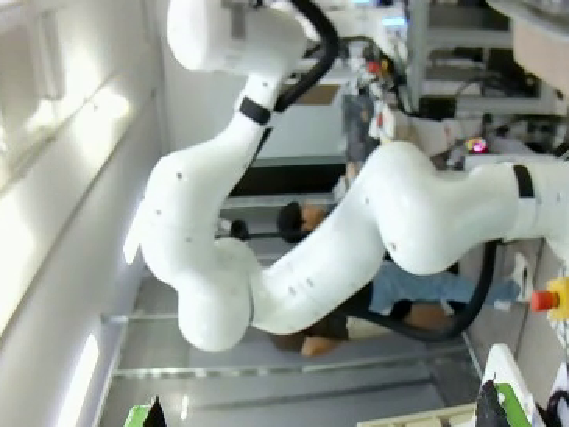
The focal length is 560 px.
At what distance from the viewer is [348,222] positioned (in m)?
0.77

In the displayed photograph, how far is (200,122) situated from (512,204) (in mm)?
4876

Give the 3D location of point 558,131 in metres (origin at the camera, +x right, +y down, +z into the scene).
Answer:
(1.276, -0.400, 2.436)

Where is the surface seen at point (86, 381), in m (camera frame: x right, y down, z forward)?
(-1.167, 0.963, 3.096)

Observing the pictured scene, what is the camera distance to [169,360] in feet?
13.86

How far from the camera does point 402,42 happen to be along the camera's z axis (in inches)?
81.68

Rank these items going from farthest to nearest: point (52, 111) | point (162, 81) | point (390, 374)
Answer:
1. point (162, 81)
2. point (390, 374)
3. point (52, 111)

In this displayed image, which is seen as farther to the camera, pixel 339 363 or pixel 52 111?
pixel 339 363

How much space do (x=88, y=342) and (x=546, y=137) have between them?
2864mm

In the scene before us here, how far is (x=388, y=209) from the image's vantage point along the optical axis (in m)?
0.74

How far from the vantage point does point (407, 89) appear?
2.19 metres

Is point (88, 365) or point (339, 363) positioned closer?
point (88, 365)

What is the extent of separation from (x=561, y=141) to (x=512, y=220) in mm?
1955

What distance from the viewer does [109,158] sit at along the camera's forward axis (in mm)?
3918

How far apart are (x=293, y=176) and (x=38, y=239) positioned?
2.69m

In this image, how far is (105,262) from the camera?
373.0 cm

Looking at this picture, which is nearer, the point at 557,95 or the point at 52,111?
the point at 557,95

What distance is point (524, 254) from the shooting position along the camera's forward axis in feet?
9.60

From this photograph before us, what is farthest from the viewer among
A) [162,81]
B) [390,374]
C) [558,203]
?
[162,81]

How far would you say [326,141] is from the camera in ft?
15.96

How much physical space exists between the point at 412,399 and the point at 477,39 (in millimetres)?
3106

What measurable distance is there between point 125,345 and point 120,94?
191.3 cm

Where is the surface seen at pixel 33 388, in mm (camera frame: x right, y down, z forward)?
(-1276, 864, 2589)
